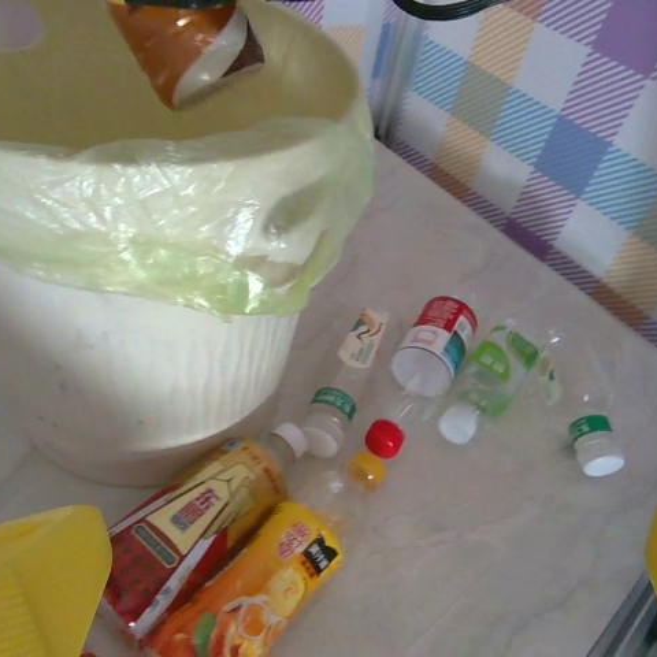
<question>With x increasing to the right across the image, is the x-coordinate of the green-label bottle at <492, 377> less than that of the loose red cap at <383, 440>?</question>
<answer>no</answer>
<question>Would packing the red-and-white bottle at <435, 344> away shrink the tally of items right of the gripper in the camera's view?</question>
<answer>yes</answer>
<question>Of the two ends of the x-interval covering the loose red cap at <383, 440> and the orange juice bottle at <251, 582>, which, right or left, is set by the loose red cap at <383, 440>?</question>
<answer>right</answer>
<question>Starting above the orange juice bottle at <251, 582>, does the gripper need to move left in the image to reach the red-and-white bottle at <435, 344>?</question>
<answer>no</answer>
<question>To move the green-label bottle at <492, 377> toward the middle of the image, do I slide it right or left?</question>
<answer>left</answer>
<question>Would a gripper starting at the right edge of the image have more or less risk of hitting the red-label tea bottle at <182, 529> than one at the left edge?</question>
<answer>less</answer>
